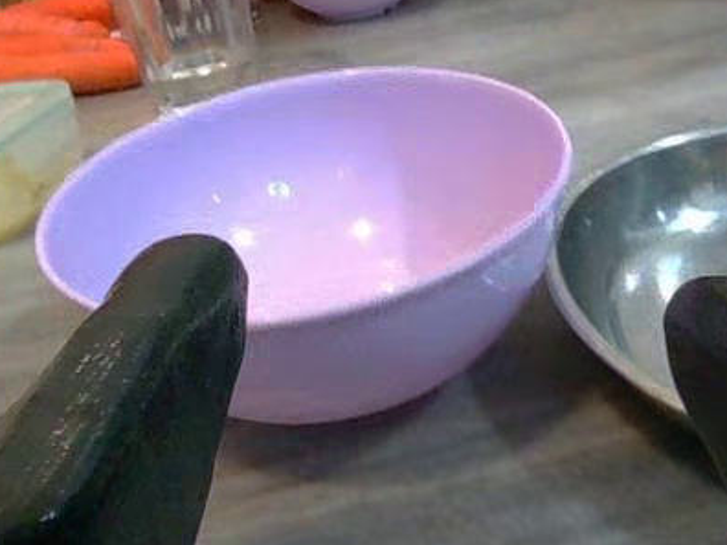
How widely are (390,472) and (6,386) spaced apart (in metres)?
0.14

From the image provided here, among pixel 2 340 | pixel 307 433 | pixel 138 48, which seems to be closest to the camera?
pixel 307 433

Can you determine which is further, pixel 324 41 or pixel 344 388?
pixel 324 41

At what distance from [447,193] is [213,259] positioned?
160mm

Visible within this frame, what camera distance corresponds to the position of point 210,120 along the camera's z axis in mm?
256

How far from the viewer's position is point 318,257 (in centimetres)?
25.6

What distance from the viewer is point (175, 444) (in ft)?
0.25

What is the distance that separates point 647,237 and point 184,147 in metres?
0.15

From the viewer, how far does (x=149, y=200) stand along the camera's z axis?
0.781 feet

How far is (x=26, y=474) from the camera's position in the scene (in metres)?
0.06

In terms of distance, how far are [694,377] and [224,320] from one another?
61 mm

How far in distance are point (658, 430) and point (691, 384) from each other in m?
0.10

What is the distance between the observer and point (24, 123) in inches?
13.27

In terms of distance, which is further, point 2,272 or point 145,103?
point 145,103

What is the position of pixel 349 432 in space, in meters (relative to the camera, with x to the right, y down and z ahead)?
(-0.003, 0.043, 0.206)

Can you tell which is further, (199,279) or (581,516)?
(581,516)

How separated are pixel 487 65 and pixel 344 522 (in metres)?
0.32

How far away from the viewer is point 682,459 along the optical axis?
0.18 metres

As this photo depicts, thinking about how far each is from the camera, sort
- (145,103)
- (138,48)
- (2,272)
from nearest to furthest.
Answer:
(2,272) < (138,48) < (145,103)

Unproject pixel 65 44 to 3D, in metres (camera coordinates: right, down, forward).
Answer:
(-0.196, -0.151, 0.502)

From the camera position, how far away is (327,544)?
17.9cm

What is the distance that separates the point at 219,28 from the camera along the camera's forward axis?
405mm

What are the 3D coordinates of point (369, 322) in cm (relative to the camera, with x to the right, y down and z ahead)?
(0.2, 1.0, 15.5)
